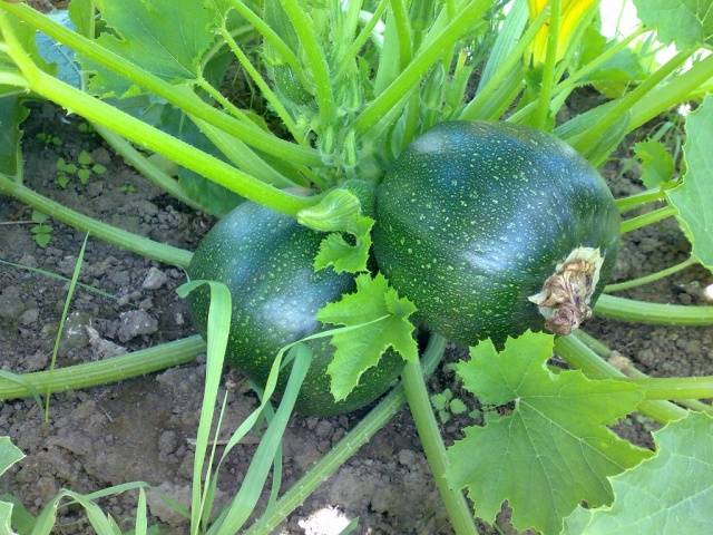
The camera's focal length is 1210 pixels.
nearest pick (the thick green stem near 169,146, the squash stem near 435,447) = the thick green stem
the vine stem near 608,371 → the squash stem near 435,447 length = 132 millimetres
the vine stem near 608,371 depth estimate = 826 millimetres
